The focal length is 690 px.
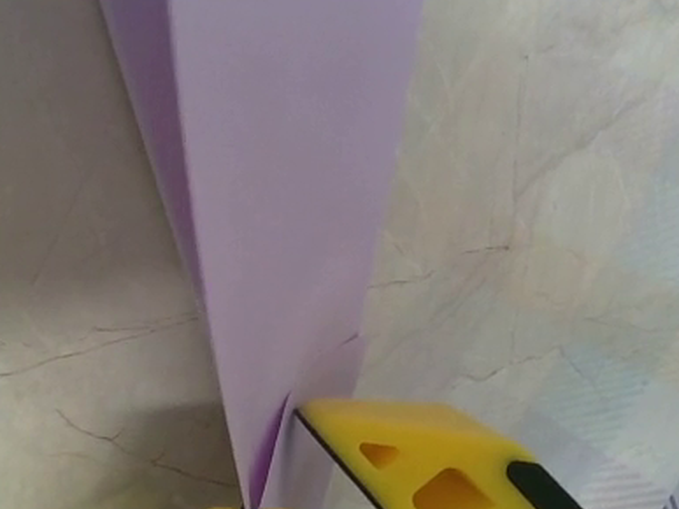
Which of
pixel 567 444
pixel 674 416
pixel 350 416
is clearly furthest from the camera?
pixel 674 416

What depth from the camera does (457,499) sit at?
12.4cm

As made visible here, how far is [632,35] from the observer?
0.21 meters

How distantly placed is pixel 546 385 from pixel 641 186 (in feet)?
0.28

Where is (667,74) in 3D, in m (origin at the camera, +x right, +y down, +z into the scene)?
(0.105, -0.058, 0.240)

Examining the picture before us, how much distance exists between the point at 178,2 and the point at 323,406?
7.5 cm

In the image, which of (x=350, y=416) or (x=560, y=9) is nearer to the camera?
(x=350, y=416)

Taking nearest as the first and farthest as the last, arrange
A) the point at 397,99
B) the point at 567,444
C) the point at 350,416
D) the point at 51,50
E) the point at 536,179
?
1. the point at 51,50
2. the point at 350,416
3. the point at 397,99
4. the point at 536,179
5. the point at 567,444

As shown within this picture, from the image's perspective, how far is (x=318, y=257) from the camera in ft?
0.49

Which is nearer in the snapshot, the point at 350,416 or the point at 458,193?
the point at 350,416

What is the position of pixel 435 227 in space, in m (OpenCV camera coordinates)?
(0.024, -0.007, 0.181)

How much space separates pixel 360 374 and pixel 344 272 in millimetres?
38

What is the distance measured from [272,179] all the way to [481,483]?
0.07m

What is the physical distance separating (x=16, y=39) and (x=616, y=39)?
0.17 metres

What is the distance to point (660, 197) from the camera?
0.28 metres

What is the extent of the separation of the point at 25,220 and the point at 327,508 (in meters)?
0.14

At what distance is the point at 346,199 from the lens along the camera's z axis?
0.15 metres

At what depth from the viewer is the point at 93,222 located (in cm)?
10.8

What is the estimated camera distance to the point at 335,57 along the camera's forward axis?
131 millimetres

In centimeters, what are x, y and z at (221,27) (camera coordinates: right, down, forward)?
(-1.9, -3.6, 10.8)

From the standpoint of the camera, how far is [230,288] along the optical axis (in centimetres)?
13.4

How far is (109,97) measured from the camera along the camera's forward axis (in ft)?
0.33

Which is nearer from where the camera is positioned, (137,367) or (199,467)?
(137,367)
